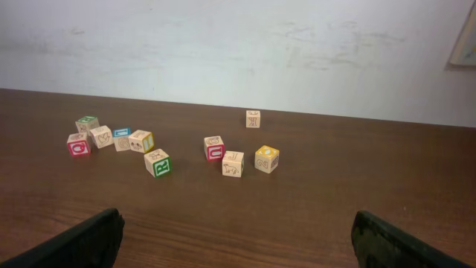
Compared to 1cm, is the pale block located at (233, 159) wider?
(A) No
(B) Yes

(B) Yes

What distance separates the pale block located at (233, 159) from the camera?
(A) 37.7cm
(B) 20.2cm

(A) 37.7cm

